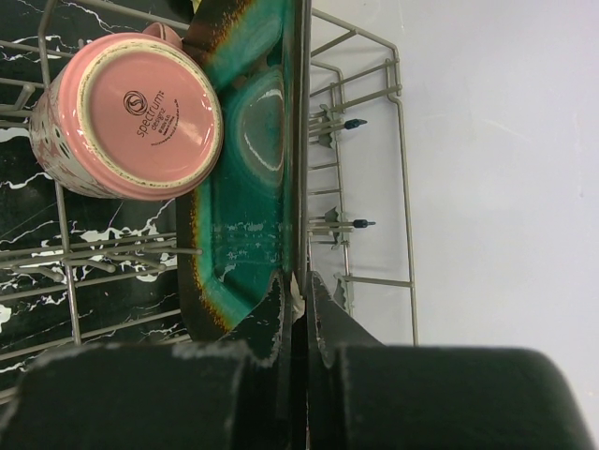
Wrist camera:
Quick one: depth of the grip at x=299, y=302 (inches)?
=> 4.2 in.
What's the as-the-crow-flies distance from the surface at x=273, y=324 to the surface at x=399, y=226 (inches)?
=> 11.4 in.
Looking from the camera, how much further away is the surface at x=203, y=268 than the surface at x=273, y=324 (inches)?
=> 6.8 in.
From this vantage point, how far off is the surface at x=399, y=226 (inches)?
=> 14.1 in.
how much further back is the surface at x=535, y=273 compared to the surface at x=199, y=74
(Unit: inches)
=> 3.3 in.
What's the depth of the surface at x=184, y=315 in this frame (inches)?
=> 11.0 in.
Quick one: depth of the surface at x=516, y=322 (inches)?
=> 11.9 in.
